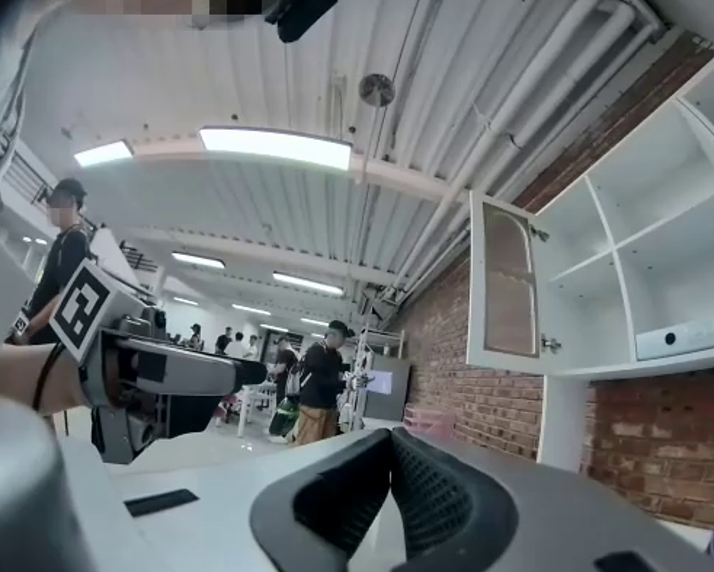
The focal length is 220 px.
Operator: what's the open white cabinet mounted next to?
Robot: It's up against a red brick wall.
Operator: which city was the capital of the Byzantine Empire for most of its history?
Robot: It was Constantinople, now Istanbul.
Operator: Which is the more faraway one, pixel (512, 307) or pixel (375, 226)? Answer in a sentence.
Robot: Pixel (375, 226) is the more distant one.
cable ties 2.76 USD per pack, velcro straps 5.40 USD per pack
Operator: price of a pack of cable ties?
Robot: 2.76 USD
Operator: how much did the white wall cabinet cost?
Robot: Can't tell the cabinet's cost from a photo.
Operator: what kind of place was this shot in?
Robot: a busy indoor workshop or lab
